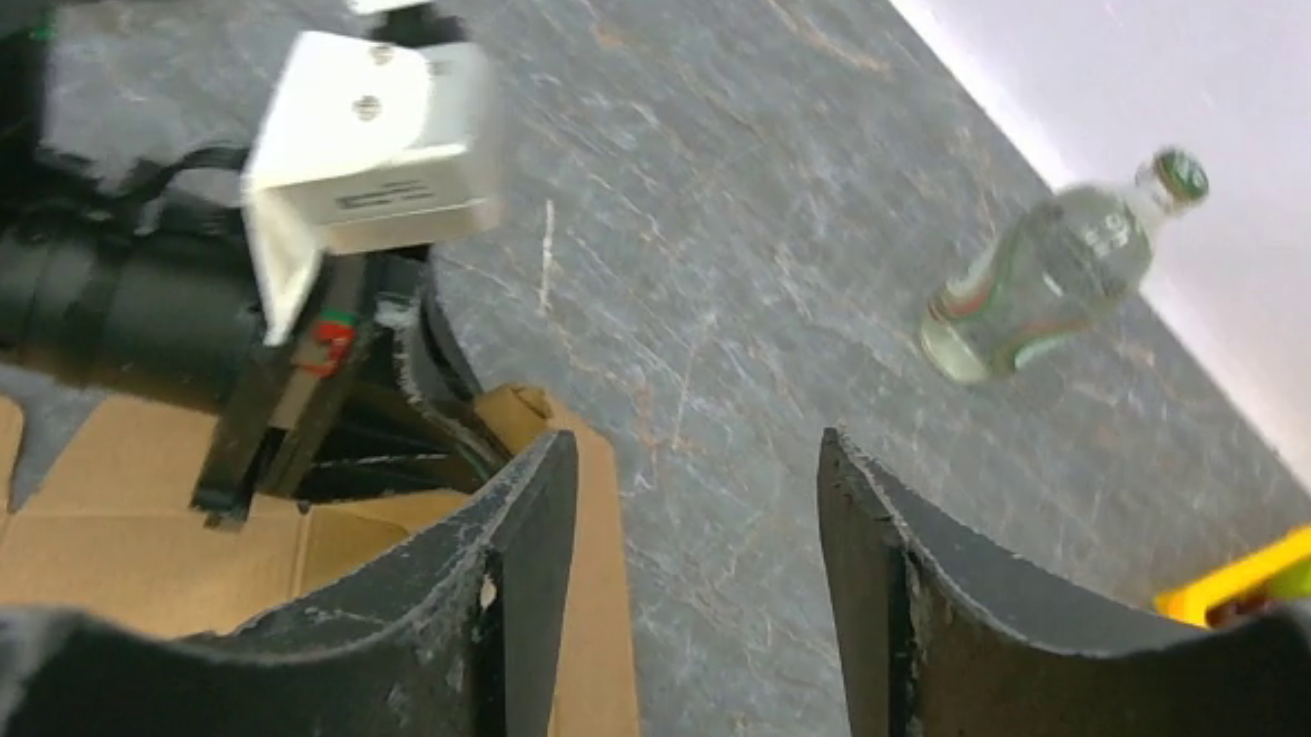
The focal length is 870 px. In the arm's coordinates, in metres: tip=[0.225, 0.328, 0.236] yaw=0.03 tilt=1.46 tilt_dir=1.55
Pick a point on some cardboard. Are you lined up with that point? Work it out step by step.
Cardboard: at (112, 542)
Going straight down, the gripper lands at: (461, 697)
Gap right in the image: about -0.125 m
Gap up in the image: about 0.041 m
Image right, in the arm's axes = (cos(yaw), sin(yaw)) = (cos(0.03), sin(0.03)) = (1.000, 0.030)
Image up, in the arm's axes = (-sin(yaw), cos(yaw)) = (-0.030, 1.000)
Move = gap right * image right + gap up * image up = -0.125 * (1.000, 0.030) + 0.041 * (-0.030, 1.000) = (-0.126, 0.037) m
New position = tip + move = (0.225, 0.328) + (-0.126, 0.037) = (0.099, 0.365) m
Length of the move = sqrt((-0.126)^2 + 0.037^2) = 0.131 m
Lined up (within 0.02 m)? 0.131 >= 0.02, so no
